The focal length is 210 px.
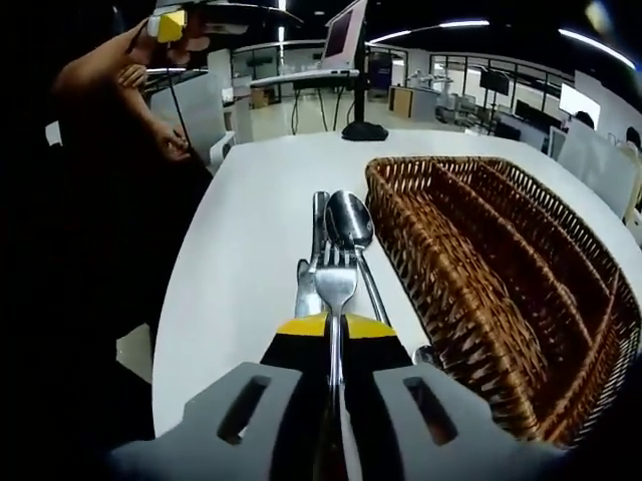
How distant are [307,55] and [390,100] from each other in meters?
2.73

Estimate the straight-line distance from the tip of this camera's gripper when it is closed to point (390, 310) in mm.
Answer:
31

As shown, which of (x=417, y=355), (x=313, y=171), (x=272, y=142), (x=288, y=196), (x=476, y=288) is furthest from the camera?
(x=272, y=142)

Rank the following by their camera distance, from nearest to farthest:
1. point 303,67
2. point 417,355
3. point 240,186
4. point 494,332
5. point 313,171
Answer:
point 494,332
point 417,355
point 240,186
point 313,171
point 303,67

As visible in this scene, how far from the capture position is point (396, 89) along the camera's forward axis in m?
4.34

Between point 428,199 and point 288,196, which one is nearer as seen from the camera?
point 428,199

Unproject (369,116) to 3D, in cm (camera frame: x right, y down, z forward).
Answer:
(84.5, -243.5, 436.5)

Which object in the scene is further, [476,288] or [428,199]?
[428,199]

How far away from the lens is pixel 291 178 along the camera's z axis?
0.954 ft

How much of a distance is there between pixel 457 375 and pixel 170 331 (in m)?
0.20

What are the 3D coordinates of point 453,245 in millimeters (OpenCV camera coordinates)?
(112, 20, 173)

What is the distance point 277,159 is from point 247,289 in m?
0.26

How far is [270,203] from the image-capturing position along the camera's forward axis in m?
0.24

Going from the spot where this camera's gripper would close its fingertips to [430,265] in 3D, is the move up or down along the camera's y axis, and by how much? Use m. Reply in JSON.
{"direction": "up", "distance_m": 0.031}

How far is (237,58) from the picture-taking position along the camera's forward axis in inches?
166.32

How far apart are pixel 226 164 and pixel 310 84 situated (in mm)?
302

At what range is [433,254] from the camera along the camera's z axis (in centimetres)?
11.1

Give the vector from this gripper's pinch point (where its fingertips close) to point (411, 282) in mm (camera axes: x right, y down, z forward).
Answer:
(45, -14, 11)

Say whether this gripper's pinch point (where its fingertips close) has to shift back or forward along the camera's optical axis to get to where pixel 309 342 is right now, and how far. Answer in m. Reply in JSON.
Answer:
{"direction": "back", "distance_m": 0.045}

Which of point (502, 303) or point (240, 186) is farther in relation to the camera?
point (240, 186)

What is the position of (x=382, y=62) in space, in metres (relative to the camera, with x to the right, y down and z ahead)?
(1.430, -4.597, 4.663)

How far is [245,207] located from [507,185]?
1.046 ft

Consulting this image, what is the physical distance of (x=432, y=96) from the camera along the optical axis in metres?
4.05

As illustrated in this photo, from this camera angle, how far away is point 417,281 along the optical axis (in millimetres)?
130

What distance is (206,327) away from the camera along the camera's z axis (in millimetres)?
122

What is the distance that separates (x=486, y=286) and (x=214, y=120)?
3.372 ft

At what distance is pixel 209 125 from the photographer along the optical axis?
741mm
